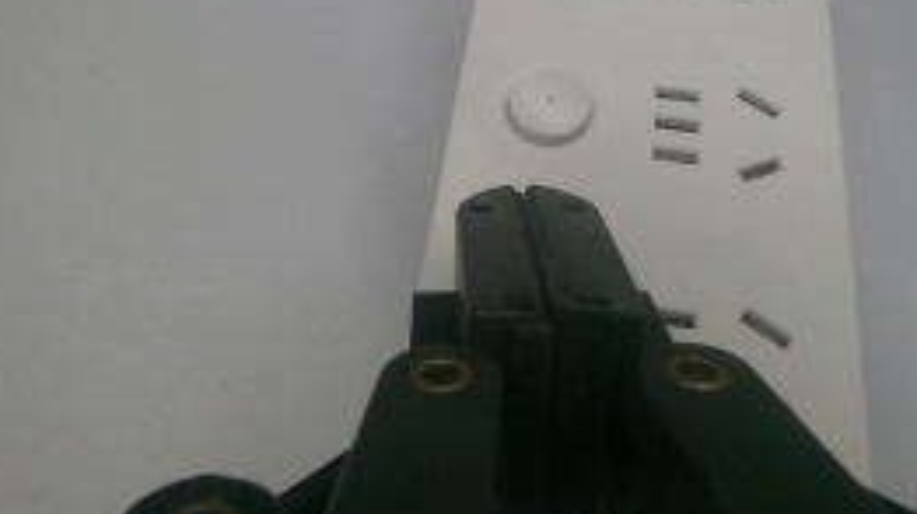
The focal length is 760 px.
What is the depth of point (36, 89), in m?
0.178
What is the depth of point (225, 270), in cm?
15.5
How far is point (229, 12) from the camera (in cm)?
18.9
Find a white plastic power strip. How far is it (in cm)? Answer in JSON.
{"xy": [645, 89], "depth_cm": 13.6}
